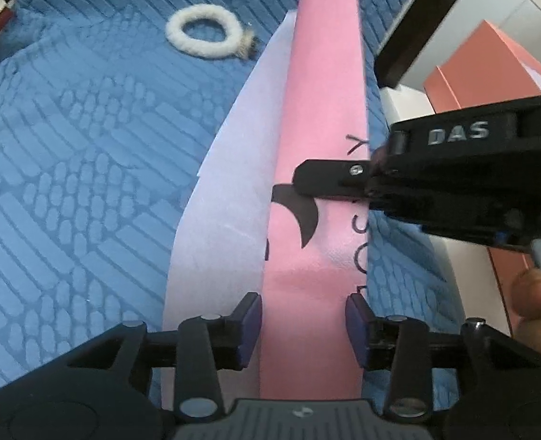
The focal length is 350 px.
how far the blue textured blanket at [68, 158] from the surface at [194, 355] 0.185 meters
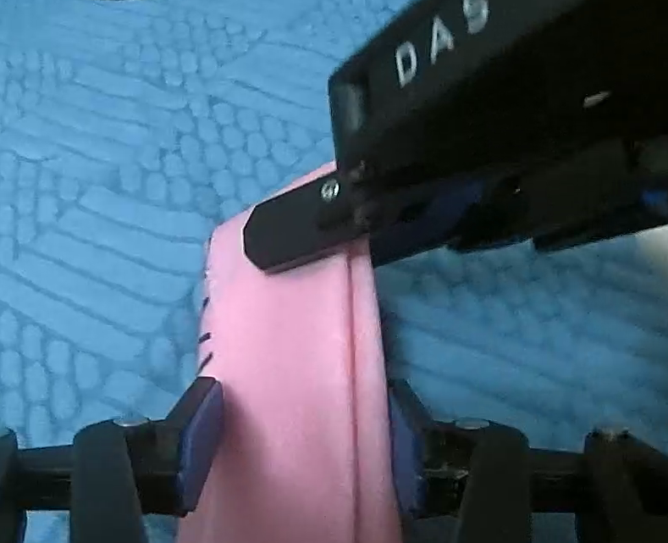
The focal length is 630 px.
how far the surface at [228, 43] from the pink pouch at [295, 385] 0.218 meters
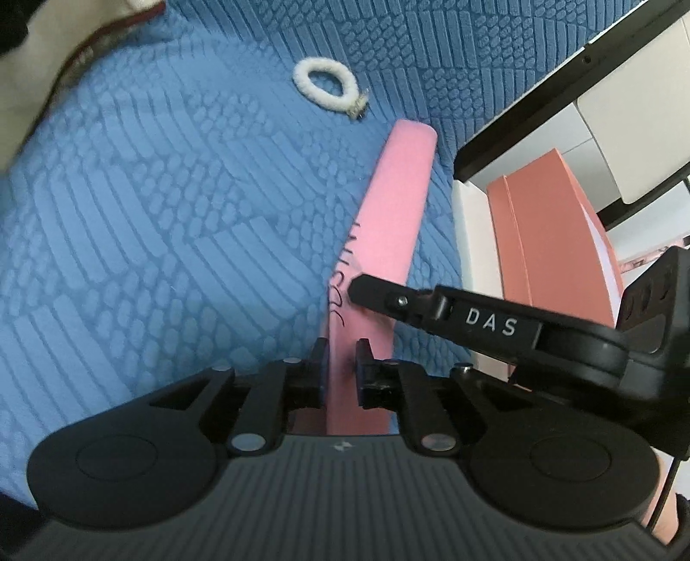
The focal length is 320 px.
how far the blue textured blanket at [172, 215] from the long pink cloth strip at [397, 207] 0.170 meters
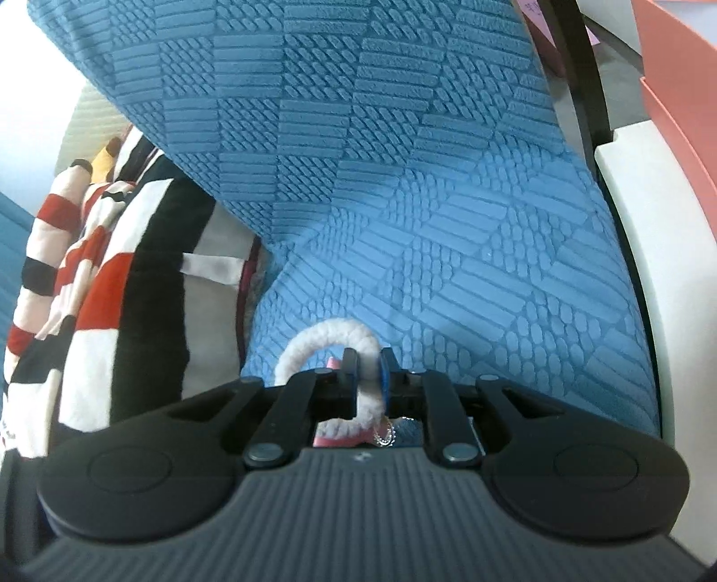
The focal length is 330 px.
how far the surface at [192, 356] from the blue textured cushion at [448, 246] 0.292 meters
